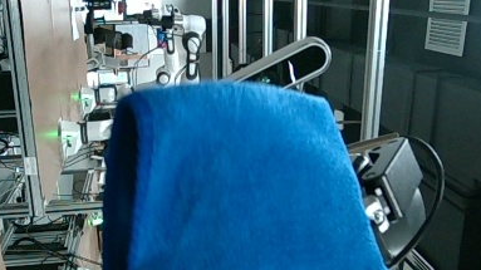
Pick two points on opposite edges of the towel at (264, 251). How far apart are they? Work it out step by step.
Physical size ≈ 10.3 cm
Edges: (103, 267), (375, 241)
Size in pixels = √((375 - 103)² + (267 - 241)²) = 273 px
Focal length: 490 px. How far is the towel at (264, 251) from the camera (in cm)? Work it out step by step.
Depth = focal length × physical size / size in pixels = 490 × 10.3 / 273 = 18.5 cm
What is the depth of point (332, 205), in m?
0.19
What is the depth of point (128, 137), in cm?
17.2
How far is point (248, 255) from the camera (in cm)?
17.5
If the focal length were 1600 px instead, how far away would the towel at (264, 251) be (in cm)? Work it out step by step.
Depth = focal length × physical size / size in pixels = 1600 × 10.3 / 273 = 60.4 cm
